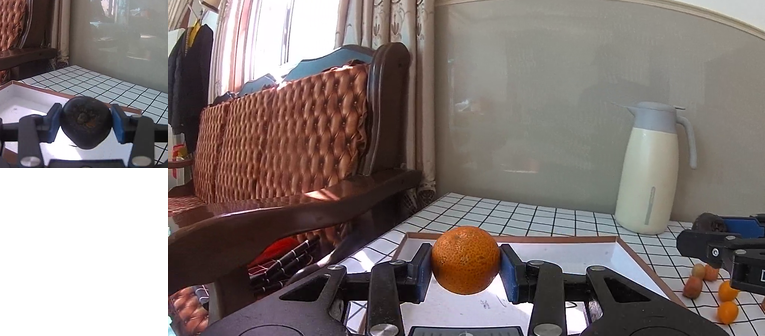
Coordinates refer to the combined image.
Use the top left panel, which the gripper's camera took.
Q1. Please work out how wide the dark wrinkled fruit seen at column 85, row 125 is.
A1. Around 3.7 centimetres

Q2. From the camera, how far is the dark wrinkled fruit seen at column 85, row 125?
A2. Around 12.1 centimetres

